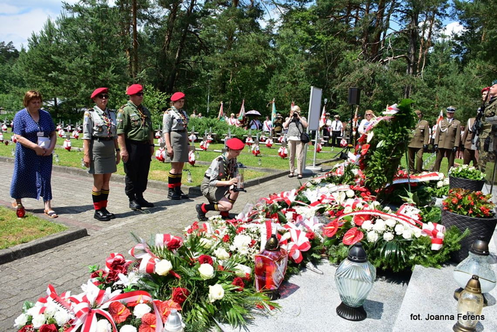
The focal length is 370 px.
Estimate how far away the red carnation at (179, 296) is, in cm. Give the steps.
Edge pixels: (183, 287), (175, 302)
Real size ≈ 12.0 cm
Apparent size = √((183 - 175)² + (302 - 287)²) = 17 px
Distance = focal length · real size / apparent size = 370 · 12.0 / 17 = 261.2 cm
